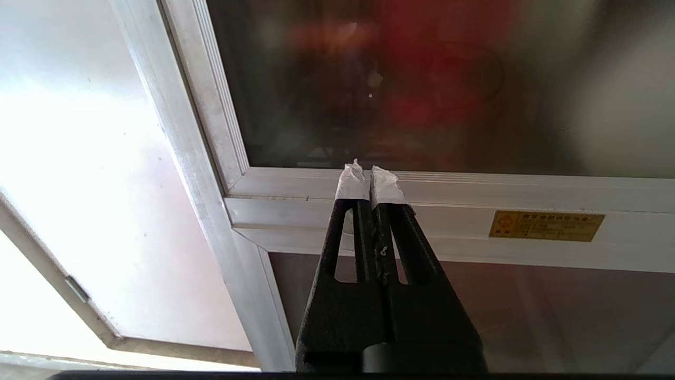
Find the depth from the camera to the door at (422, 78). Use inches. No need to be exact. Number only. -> 11
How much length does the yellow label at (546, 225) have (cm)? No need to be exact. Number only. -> 9
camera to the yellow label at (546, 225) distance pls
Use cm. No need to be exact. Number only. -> 32
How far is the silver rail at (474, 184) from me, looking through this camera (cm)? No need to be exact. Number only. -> 31
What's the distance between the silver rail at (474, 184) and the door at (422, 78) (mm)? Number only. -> 109
